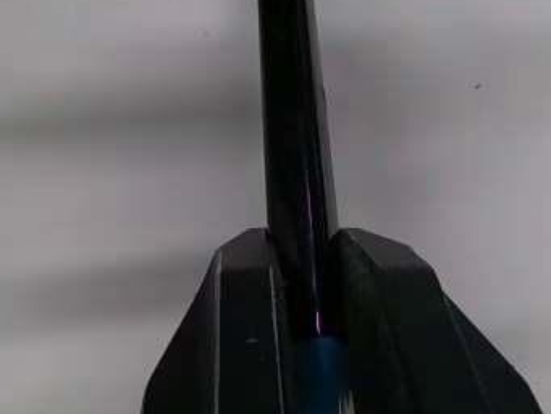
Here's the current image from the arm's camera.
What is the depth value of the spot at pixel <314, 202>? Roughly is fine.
The spot at pixel <314, 202> is at a depth of 10 centimeters.
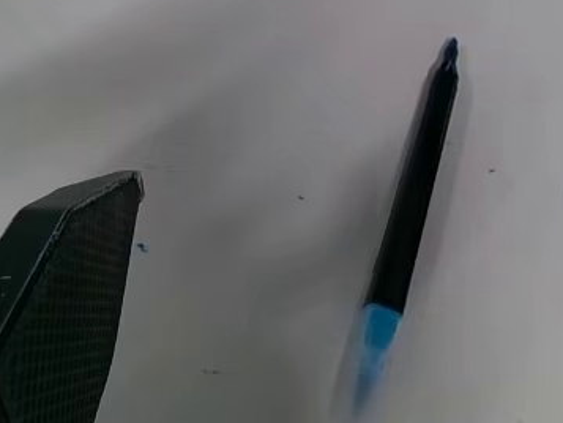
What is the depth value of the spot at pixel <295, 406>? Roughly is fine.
The spot at pixel <295, 406> is at a depth of 17 centimeters.
